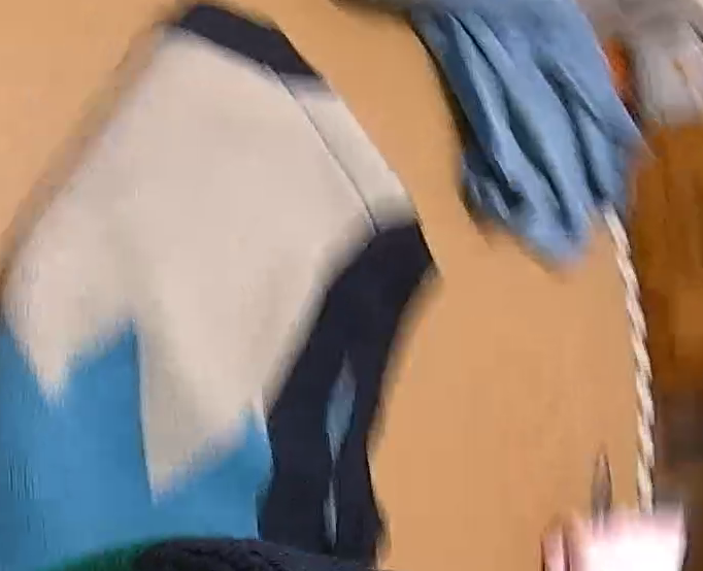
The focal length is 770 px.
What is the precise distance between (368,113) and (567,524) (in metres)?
0.348

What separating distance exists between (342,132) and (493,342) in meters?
0.229

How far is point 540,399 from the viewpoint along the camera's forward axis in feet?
1.994

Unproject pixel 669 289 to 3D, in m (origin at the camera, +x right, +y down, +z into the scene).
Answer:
(0.477, -0.013, 1.094)

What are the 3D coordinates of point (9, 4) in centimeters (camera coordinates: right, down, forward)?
(-16.7, -15.2, 34.7)

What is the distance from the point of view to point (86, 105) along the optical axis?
36.4cm

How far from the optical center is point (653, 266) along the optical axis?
3.717ft

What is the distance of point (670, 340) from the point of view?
1057 mm

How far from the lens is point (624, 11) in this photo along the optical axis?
1316 millimetres

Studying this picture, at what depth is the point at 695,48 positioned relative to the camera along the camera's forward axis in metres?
1.342

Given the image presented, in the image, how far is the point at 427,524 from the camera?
0.482m

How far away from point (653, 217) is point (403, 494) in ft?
2.840

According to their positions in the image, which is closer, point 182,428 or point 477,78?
point 182,428

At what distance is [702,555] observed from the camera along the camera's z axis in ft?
3.027

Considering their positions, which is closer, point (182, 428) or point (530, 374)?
point (182, 428)

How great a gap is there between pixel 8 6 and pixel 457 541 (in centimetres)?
43.3

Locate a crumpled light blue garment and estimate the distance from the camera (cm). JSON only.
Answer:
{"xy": [493, 67], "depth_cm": 58.7}

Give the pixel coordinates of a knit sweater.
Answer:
(132, 335)

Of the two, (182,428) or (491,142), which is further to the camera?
(491,142)
